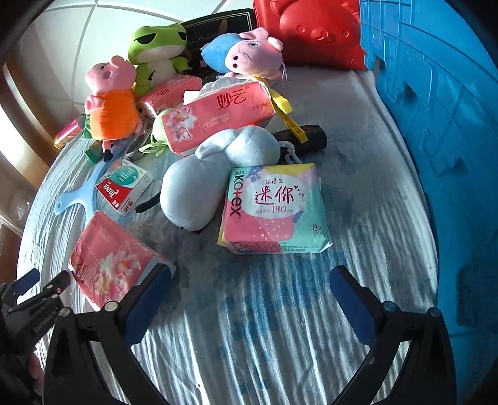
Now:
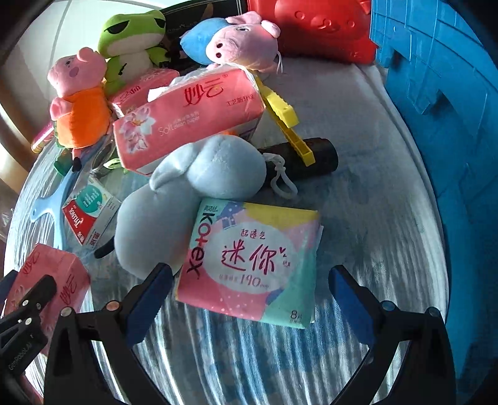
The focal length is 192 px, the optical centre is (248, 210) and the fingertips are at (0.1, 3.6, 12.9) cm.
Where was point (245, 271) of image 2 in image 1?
[273, 204]
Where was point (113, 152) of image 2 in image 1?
[146, 140]
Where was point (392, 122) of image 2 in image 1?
[380, 116]
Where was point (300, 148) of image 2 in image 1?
[297, 131]
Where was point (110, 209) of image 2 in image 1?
[145, 182]
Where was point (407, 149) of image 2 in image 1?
[392, 137]
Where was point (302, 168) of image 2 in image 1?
[300, 148]
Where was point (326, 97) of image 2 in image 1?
[324, 98]
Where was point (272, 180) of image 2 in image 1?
[285, 156]
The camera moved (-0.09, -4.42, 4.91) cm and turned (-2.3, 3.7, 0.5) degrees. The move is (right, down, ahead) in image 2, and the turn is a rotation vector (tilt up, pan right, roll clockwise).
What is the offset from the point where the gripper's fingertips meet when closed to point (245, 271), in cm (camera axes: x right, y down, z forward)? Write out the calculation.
In image 1: (273, 204)
Lens distortion: small
Without the rotation = (273, 204) rotated by (2.3, -3.7, -0.5) degrees = (260, 196)
Disparity in y = 196 - 271 = -75 px
Pixels from centre = 196 - 210 = -14 px
Depth = (focal length * move down - pixels from centre * move ahead) / disparity = (192 * (-4.42) - (-14) * 4.91) / (-75) = (-848.64 - (-68.74)) / (-75) = -779.9 / (-75) = 10.4 cm
Right of the camera = (x - centre x) * depth / focal length = (245 - 248) * 10.4 / 192 = -0.2 cm
Down from the camera = (y - centre y) * depth / focal length = (271 - 210) * 10.4 / 192 = 3.3 cm
From the fingertips = (right, down, depth) - fingertips = (-0.2, 3.3, 10.4) - (0.1, 3.6, 12.9) = (-0.3, -0.3, -2.5) cm
Between the fingers? yes
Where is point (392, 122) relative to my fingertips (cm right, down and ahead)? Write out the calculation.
In image 1: (380, 116)
Lens distortion: too large to triangulate
Depth ≈ 19.1 cm
Right of the camera ≈ 20.2 cm
Down from the camera ≈ -12.3 cm
From the fingertips = (right, down, depth) - fingertips = (20.2, -12.3, 19.1) - (0.1, 3.6, 12.9) = (20.1, -15.9, 6.2) cm
Between the fingers? no
